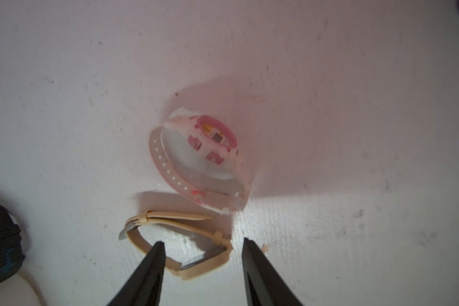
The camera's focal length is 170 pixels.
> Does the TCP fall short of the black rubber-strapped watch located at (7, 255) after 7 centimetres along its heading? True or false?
False
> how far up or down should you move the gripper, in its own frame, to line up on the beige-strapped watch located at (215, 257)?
Down 30 millimetres
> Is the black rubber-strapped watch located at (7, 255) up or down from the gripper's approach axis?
Down
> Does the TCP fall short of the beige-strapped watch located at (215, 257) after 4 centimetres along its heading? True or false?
False
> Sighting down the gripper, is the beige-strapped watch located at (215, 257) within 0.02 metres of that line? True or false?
False
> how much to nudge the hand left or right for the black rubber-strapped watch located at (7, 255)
Left 179 millimetres
